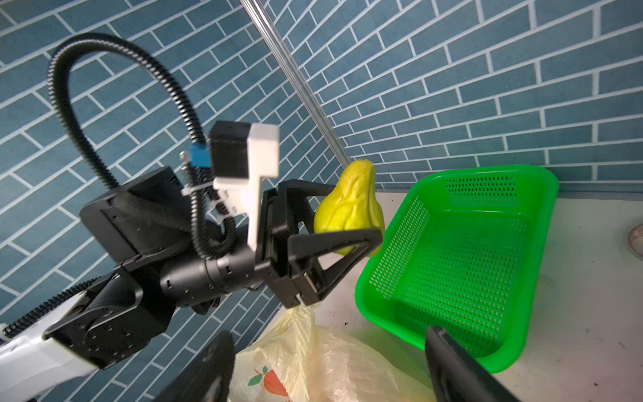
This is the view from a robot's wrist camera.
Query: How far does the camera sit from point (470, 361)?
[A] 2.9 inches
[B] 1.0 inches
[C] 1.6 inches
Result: A
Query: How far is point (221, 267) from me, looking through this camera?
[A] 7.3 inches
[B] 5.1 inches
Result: A
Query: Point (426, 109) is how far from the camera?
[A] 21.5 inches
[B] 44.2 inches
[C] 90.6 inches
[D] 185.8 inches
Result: A
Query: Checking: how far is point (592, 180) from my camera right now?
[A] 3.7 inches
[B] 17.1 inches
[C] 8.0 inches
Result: B
